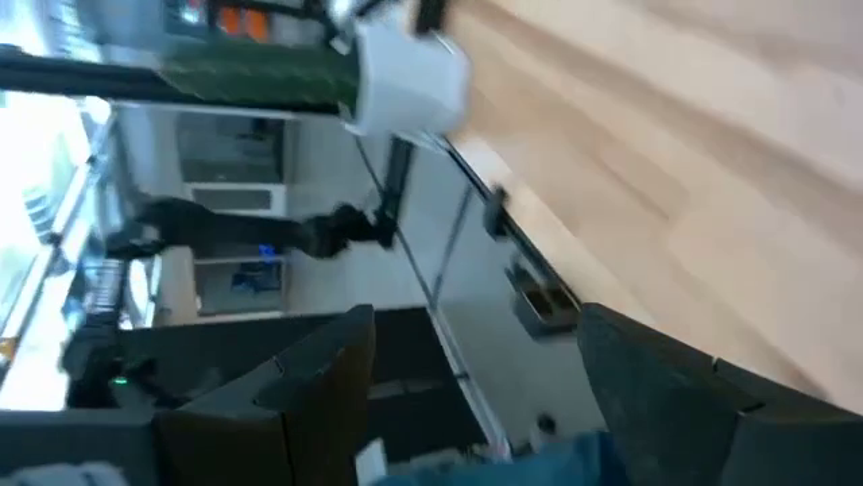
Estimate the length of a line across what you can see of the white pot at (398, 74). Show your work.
Real size ≈ 11.6 cm
Edge pixels: (401, 132), (416, 36)
Apparent size = √((416 - 401)² + (132 - 36)²) = 97 px
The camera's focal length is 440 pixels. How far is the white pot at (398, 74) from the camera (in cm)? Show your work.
Depth = focal length · real size / apparent size = 440 · 11.6 / 97 = 52.6 cm
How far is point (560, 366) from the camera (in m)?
1.667
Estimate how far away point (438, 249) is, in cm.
259.9
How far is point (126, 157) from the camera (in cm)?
503.3
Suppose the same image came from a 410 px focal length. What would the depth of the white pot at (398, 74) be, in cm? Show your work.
Depth = focal length · real size / apparent size = 410 · 11.6 / 97 = 49.0 cm
